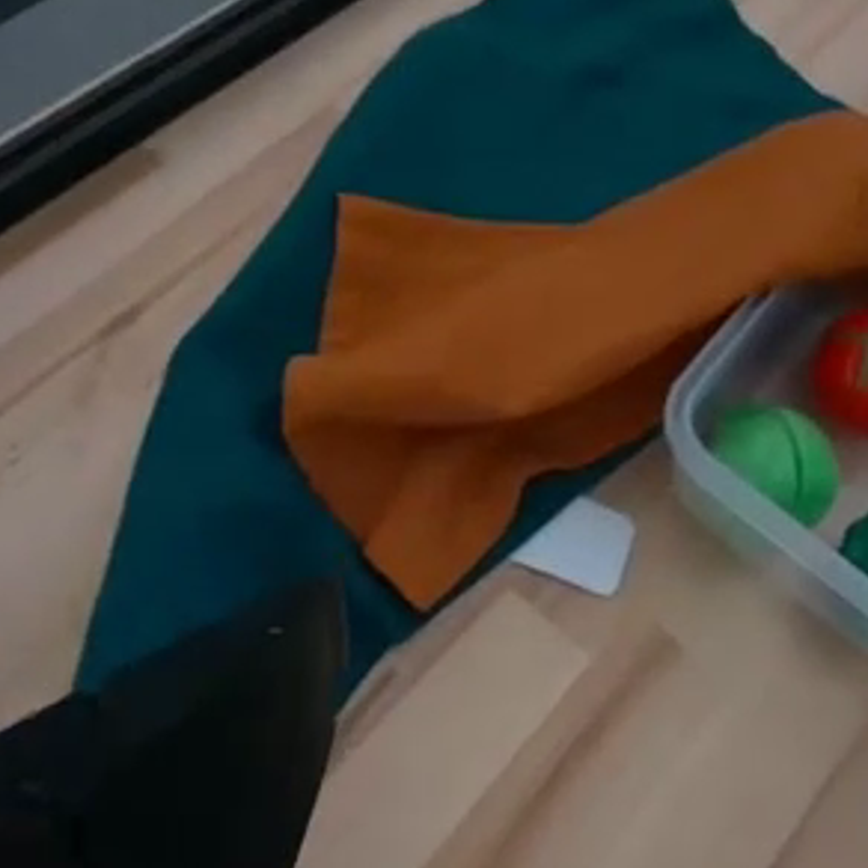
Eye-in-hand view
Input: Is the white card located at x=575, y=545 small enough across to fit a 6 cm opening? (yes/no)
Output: yes
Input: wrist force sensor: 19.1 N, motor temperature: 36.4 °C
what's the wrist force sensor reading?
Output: the wrist force sensor reads 19.1 N.
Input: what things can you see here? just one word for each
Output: cloths, container, balls, card, table, gripper
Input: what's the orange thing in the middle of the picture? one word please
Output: cloth
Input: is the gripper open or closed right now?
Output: can't tell, since only a dark part of it shows at the lower left.
